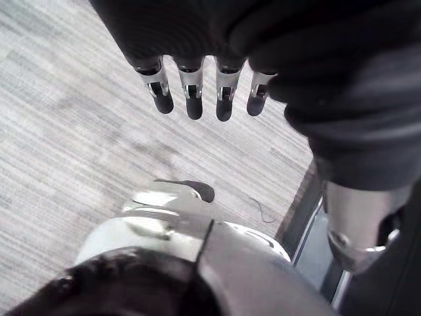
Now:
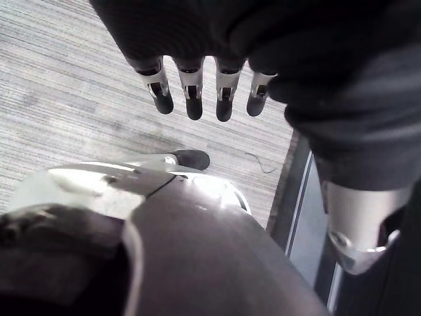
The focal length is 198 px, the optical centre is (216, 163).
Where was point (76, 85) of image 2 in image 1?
[111, 101]
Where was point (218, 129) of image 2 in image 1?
[229, 169]
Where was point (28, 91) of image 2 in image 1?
[66, 96]
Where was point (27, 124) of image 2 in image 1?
[55, 125]
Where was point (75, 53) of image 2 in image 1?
[118, 74]
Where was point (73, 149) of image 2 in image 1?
[89, 158]
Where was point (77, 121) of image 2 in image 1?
[102, 133]
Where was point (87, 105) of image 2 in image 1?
[115, 120]
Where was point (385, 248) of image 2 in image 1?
on the gripper
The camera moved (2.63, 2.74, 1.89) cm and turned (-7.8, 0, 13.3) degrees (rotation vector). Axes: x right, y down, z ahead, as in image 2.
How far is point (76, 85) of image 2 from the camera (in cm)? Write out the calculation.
In image 1: (111, 101)
Lens distortion: small
Corrected for the turn = (111, 101) rotated by (7.8, 0, -13.3) degrees = (91, 98)
Disparity in x = 91 - 76 = 15 px
Pixels from centre = 91 - 216 = -125 px
Depth = (focal length × move right - pixels from centre × move ahead) / disparity = (198 × 2.63 - (-125) × 1.89) / 15 = (520.74 - (-236.25)) / 15 = 756.99 / 15 = 50.5 cm
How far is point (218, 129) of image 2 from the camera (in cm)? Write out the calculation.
In image 1: (229, 169)
Lens distortion: small
Corrected for the turn = (229, 169) rotated by (7.8, 0, -13.3) degrees = (227, 139)
Disparity in y = 139 - 129 = 10 px
Pixels from centre = 139 - 163 = -24 px
Depth = (focal length × move down - pixels from centre × move ahead) / disparity = (198 × 2.74 - (-24) × 1.89) / 10 = (542.52 - (-45.36)) / 10 = 587.88 / 10 = 58.8 cm
